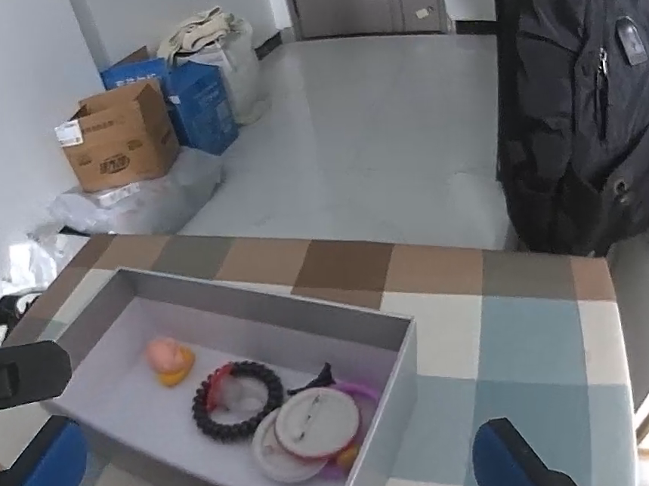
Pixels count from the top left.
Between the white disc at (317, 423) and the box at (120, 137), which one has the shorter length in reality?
the white disc
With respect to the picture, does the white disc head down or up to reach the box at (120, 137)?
up
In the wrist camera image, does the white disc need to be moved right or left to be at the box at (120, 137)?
left
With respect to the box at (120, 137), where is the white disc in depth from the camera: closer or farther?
closer
